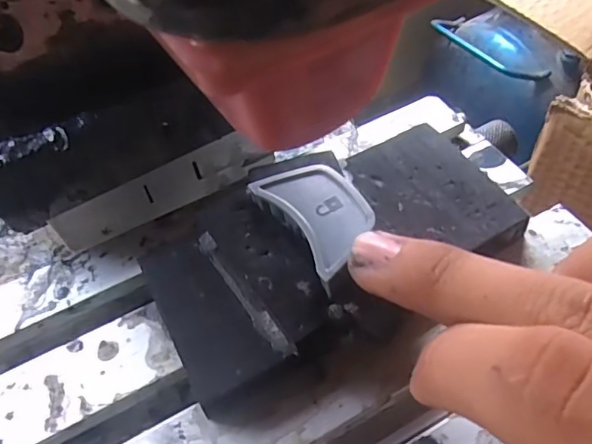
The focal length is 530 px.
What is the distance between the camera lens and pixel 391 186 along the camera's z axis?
163mm

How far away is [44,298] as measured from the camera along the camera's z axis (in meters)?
0.163

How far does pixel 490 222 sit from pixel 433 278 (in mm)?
51

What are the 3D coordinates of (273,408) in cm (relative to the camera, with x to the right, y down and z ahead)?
(-0.6, 4.8, 13.5)

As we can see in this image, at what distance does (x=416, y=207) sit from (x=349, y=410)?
0.202 ft

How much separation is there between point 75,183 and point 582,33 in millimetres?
270

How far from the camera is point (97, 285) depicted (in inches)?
6.48

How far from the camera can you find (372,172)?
16.7cm

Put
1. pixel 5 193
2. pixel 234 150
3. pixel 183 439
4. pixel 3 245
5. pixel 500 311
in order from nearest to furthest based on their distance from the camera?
pixel 500 311
pixel 183 439
pixel 5 193
pixel 234 150
pixel 3 245

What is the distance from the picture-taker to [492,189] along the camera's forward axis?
158 millimetres

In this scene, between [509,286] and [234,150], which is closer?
[509,286]

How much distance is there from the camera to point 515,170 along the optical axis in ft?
0.575

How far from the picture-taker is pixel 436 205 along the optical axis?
0.514 feet

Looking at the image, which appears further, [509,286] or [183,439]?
[183,439]

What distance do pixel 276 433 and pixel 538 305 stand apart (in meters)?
0.071

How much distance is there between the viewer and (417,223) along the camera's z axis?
0.153 meters

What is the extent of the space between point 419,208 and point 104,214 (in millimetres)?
135

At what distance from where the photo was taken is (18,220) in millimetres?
167

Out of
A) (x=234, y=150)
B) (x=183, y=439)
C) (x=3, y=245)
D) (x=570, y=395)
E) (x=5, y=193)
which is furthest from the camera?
(x=3, y=245)

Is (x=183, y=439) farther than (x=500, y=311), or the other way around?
(x=183, y=439)

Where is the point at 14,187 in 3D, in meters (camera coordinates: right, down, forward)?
(-0.083, -0.010, 0.159)

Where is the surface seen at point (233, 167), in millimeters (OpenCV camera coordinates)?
(-28, -25, 241)
